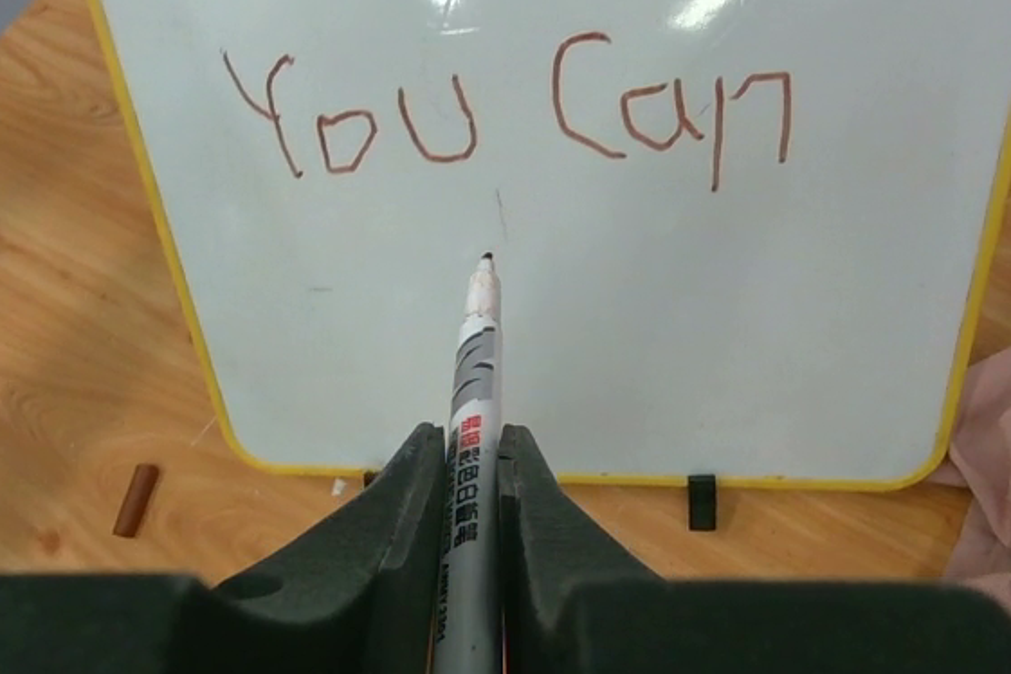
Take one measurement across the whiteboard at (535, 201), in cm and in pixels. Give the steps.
Physical size ≈ 34.2 cm
Edges: (155, 201), (997, 201)
Apparent size = 997 - 155 = 842 px
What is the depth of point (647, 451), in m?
0.360
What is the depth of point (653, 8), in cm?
27.3
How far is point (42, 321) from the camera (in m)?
0.506
